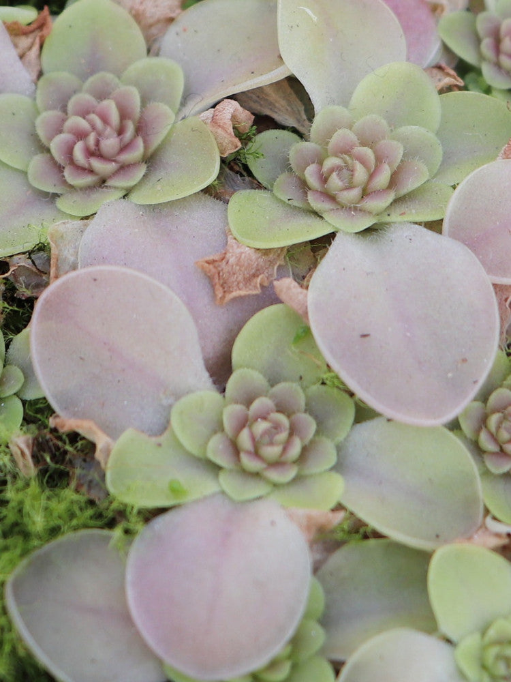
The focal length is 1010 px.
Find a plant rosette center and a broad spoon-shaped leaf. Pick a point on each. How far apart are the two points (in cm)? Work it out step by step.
Plant rosette center: pixel (263, 432), depth ≈ 12.6 cm
Broad spoon-shaped leaf: pixel (176, 263), depth ≈ 13.9 cm
Gap in the image plane ≈ 2.5 cm
Depth gap = 13.9 − 12.6 = 1.3 cm
Total distance = √(gap in the image plane² + depth gap²) = √(2.5² + 1.3²) = 2.8 cm
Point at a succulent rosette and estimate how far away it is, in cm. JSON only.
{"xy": [349, 164], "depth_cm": 14.0}
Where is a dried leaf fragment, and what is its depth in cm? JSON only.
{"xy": [240, 269], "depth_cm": 13.9}
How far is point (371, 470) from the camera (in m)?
0.129
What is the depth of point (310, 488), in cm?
12.6
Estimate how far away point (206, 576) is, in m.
0.121
